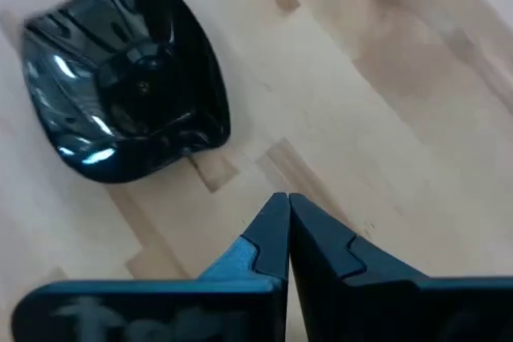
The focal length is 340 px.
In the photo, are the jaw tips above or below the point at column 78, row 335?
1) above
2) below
1
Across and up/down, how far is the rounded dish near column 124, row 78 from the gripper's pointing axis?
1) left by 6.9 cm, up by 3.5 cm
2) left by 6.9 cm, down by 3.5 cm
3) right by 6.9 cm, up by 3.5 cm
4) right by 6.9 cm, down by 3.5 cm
1
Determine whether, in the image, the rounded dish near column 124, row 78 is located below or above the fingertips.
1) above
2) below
1
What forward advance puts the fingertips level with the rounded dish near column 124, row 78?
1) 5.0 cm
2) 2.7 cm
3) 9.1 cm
1
